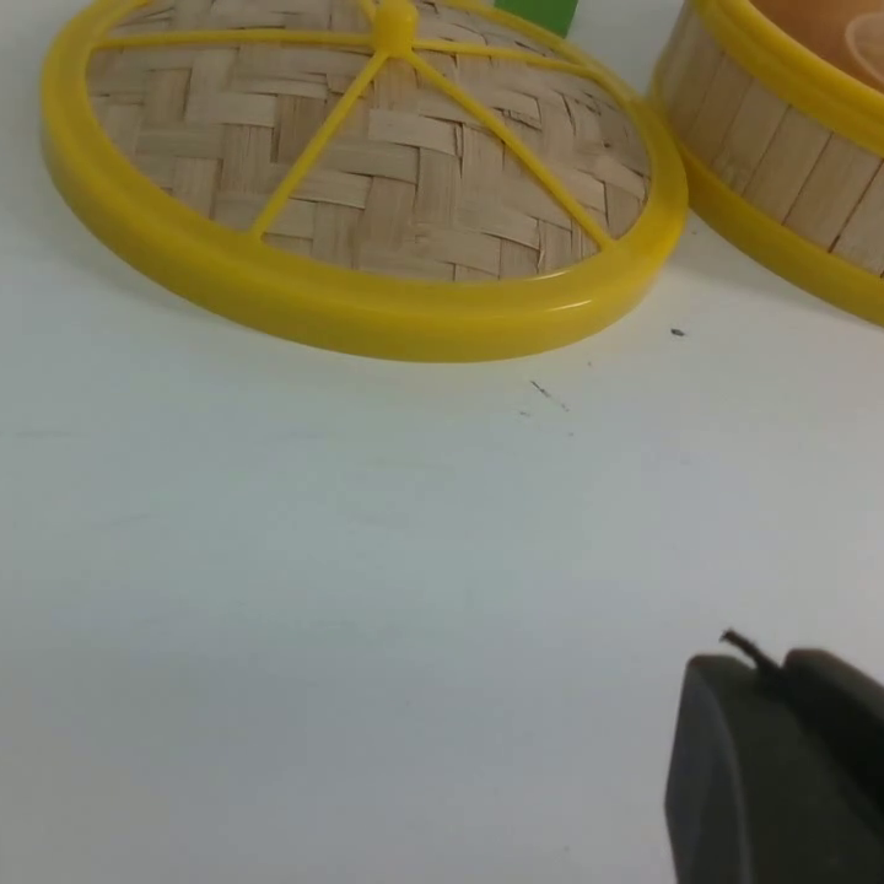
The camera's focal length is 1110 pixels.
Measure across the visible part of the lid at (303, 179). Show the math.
Actual span ≈ 21.0 cm
Opposite edges: (55, 179), (683, 179)
Span in pixels = 683 - 55 = 628 px
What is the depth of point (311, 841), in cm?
21.1
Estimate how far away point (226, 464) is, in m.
0.276
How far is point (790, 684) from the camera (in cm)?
10.6
